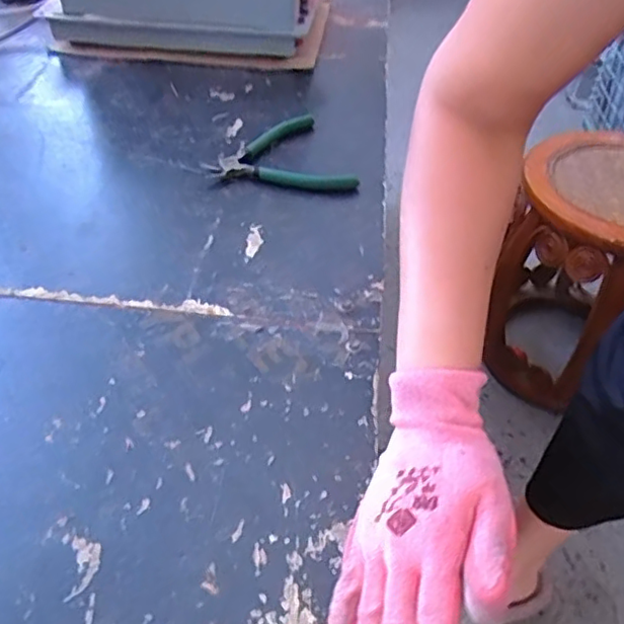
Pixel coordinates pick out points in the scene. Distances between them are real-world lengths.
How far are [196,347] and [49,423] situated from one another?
11.3 centimetres

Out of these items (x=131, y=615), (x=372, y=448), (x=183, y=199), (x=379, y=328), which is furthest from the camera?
(x=183, y=199)

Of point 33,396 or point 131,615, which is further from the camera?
point 33,396

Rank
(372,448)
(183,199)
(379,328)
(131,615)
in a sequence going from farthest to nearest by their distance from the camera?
(183,199), (379,328), (372,448), (131,615)

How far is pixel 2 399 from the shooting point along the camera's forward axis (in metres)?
0.439

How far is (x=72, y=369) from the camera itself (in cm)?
45.2

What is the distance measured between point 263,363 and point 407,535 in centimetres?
18.6

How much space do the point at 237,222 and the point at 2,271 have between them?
20.2 centimetres

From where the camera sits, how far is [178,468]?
0.402 metres

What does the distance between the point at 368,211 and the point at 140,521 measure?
13.64 inches

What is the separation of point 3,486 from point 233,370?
164mm

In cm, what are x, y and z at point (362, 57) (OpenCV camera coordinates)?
(6.5, -32.9, 81.4)

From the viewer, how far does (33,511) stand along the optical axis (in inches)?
14.98

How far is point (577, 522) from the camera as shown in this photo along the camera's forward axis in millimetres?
755

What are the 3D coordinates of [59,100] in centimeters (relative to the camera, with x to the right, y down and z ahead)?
(-29.6, -24.7, 73.7)

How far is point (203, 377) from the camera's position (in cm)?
45.2

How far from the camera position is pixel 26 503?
384mm

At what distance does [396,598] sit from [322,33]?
2.439ft

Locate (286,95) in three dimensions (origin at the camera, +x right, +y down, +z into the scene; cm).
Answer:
(-3.1, -26.0, 75.8)

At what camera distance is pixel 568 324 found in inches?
50.04

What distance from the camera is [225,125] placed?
69.5 cm

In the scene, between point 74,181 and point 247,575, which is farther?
point 74,181

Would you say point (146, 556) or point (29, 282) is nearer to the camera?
point (146, 556)
